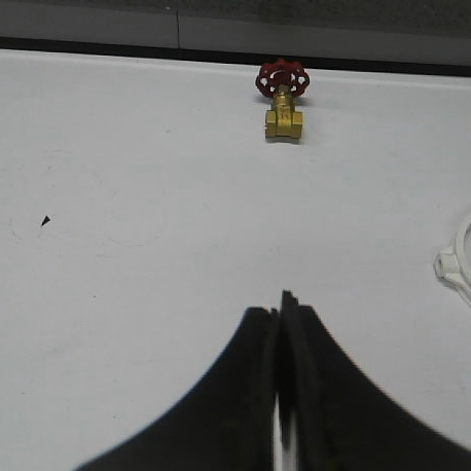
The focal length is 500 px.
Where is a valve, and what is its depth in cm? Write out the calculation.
Location: (282, 79)
Edge pixels: (280, 135), (283, 58)
Apparent size = √((283 - 280)² + (135 - 58)²) = 77 px
Actual size ≈ 7.5 cm
Depth = focal length × actual size / apparent size = 500 × 7.5 / 77 = 48.7 cm
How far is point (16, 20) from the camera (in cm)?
51.5
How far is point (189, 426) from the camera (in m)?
0.07
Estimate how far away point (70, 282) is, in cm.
35.9
